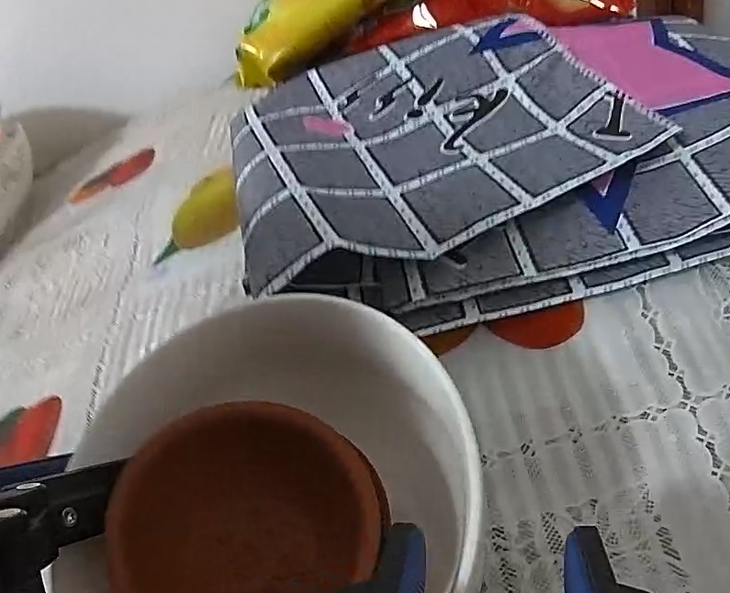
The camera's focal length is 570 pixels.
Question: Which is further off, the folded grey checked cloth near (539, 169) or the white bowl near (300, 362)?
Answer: The folded grey checked cloth.

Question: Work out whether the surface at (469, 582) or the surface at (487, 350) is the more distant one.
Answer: The surface at (487, 350).

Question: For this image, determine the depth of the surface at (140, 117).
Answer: About 50.8 cm.

